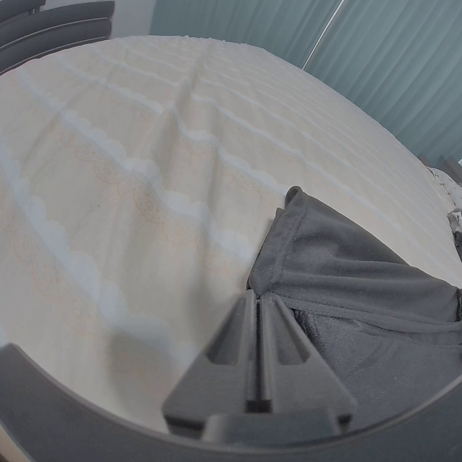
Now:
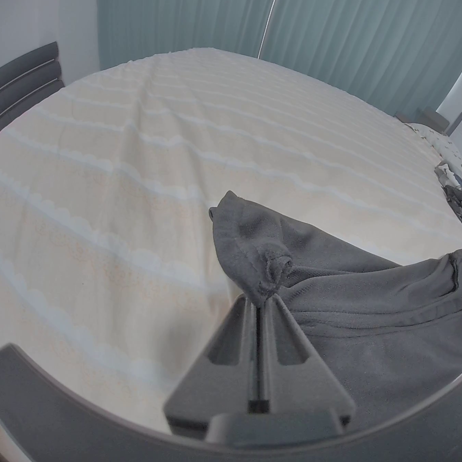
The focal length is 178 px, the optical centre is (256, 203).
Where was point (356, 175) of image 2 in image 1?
[384, 193]
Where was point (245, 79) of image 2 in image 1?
[292, 82]
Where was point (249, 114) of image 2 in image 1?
[296, 111]
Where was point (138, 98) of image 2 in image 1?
[196, 65]
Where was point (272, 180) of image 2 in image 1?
[315, 171]
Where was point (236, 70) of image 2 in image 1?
[284, 73]
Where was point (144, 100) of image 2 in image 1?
[200, 69]
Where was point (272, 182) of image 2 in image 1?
[315, 173]
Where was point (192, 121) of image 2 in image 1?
[245, 99]
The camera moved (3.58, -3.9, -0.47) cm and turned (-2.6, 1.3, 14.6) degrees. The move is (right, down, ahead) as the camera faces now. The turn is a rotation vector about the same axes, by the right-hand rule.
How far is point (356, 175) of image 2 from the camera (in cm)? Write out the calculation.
Same point in image 1: (384, 193)
Lens distortion: too large to triangulate
Depth ~ 29.4 cm
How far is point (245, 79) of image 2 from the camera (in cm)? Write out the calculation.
Same point in image 1: (292, 82)
Lens distortion: too large to triangulate
Depth ~ 50.5 cm
